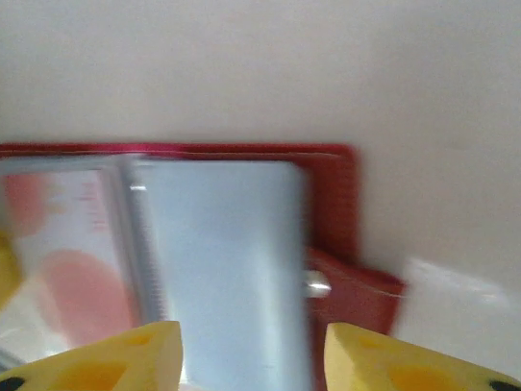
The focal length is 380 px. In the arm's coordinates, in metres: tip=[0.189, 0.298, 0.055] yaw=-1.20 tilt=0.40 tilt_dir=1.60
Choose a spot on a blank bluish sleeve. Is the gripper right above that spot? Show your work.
Blank bluish sleeve: at (222, 263)
Spot straight below the gripper: (287, 285)
Offset right in the picture ~ -0.023 m
Offset up in the picture ~ 0.002 m
Picture right, in the arm's axes = (cos(yaw), sin(yaw)) = (cos(-1.20), sin(-1.20)) = (0.362, -0.932)
Picture up, in the arm's axes = (-sin(yaw), cos(yaw)) = (0.932, 0.362)
Move = offset right * picture right + offset up * picture up = -0.023 * (0.362, -0.932) + 0.002 * (0.932, 0.362) = (-0.006, 0.022) m
Goal = tip + move = (0.189, 0.298) + (-0.006, 0.022) = (0.183, 0.320) m
Length of the move = sqrt((-0.006)**2 + 0.022**2) = 0.023 m
Lined up (within 0.02 m)? 0.023 >= 0.02, so no
